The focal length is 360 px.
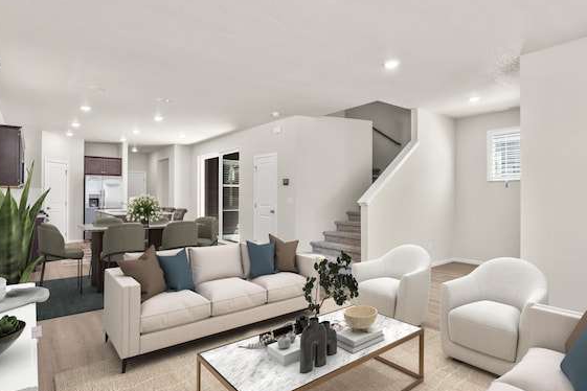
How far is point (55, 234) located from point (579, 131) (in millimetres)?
5932

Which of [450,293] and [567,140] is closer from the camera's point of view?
[450,293]

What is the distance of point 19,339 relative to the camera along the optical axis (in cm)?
131

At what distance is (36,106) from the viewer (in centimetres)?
568

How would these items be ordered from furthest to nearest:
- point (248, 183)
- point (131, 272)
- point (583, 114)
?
point (248, 183) → point (583, 114) → point (131, 272)

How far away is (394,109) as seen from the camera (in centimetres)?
765

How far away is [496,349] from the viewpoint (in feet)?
8.29

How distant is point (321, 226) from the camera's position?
6.57 metres

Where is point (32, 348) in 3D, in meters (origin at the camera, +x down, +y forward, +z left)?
(0.55, 1.27, 0.94)

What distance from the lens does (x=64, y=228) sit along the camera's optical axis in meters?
8.66

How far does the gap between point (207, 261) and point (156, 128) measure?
5.10 m

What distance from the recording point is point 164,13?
9.14 feet

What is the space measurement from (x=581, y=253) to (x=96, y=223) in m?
6.04

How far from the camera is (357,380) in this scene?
2.52 m

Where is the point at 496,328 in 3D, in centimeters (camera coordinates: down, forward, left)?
(93, 252, -141)

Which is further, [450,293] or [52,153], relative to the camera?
[52,153]

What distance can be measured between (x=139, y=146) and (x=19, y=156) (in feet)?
22.0

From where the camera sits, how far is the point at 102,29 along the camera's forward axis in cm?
305

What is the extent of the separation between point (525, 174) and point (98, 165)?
9743 mm

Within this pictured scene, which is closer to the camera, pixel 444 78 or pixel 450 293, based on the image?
pixel 450 293

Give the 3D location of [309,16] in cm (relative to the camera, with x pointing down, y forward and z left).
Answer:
(-144, 286, -12)

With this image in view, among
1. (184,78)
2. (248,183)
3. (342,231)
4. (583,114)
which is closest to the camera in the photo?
(583,114)

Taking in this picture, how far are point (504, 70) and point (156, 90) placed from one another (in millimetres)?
4380
